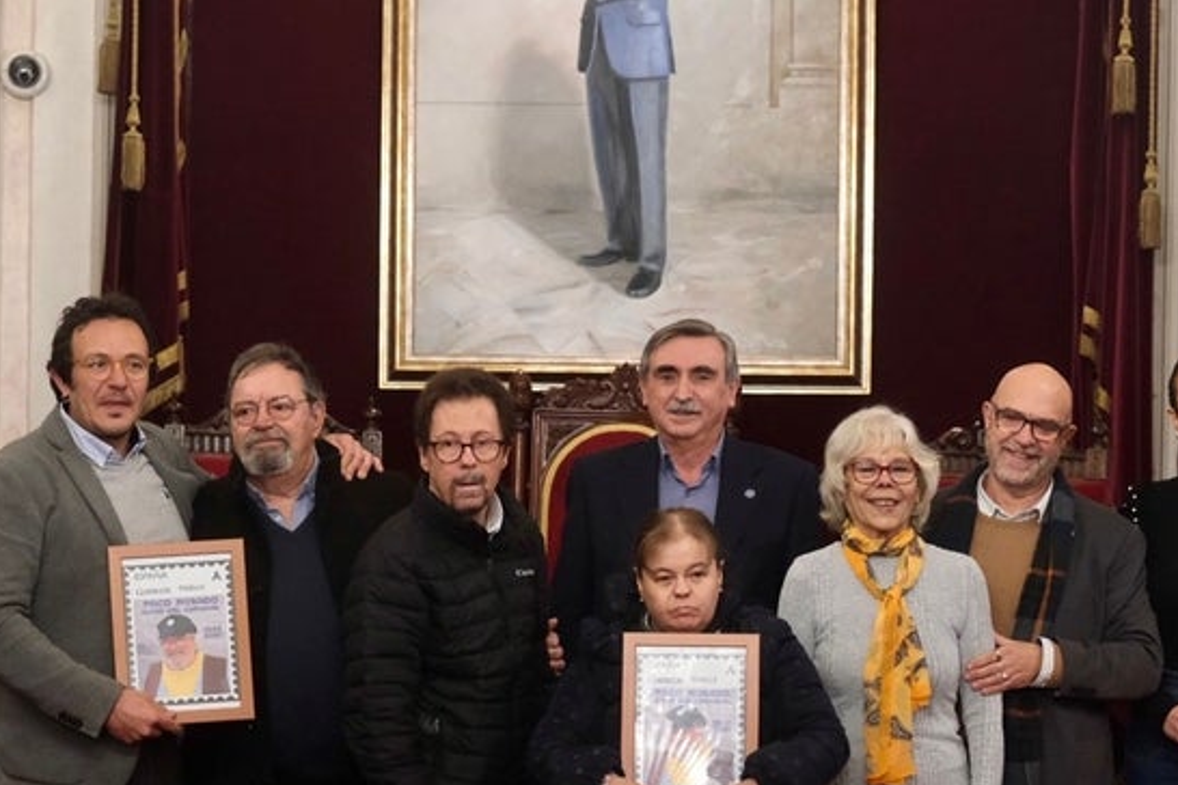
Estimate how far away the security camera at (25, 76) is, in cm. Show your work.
Endpoints: (1, 76), (50, 76)
Physical size: about 15.2 cm
Size in the image = 50 - 1 = 49 px
Focal length: about 2050 px
Distance = focal length * physical size / size in the image = 2050 * 15.2 / 49 = 635.9 cm
